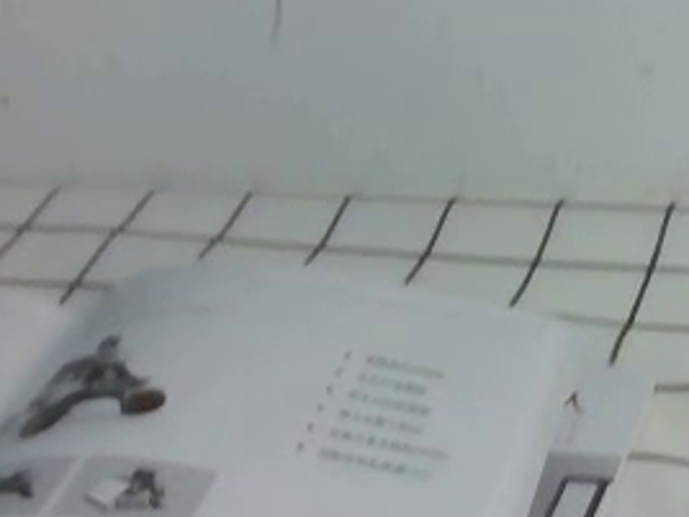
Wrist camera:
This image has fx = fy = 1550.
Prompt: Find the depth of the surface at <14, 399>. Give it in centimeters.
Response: 59.3 centimetres

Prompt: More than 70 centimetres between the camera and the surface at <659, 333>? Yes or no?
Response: no

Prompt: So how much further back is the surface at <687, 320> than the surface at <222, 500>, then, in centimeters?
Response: 8.6 centimetres

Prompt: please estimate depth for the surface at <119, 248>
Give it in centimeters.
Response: 68.9 centimetres

